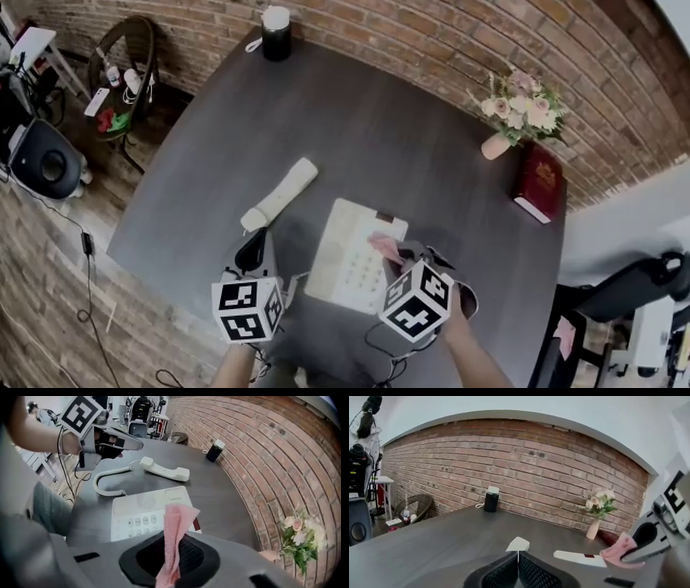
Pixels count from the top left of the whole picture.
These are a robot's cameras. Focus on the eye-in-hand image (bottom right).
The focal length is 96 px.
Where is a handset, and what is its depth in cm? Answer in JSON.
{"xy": [518, 543], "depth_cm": 26.4}
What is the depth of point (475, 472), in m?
0.707
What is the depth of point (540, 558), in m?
0.283
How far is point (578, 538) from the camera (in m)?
0.481
